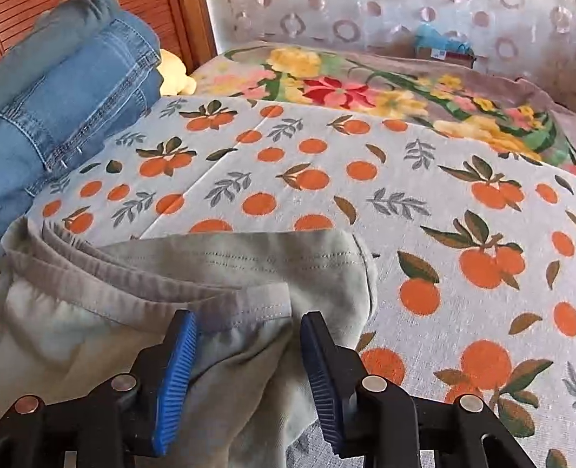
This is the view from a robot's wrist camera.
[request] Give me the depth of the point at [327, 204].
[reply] 20 cm
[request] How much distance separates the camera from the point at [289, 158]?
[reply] 23 cm
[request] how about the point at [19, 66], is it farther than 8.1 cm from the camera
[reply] yes
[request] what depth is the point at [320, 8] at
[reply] 159 cm
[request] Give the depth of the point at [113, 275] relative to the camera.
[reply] 13 cm
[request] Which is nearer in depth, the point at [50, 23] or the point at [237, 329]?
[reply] the point at [237, 329]
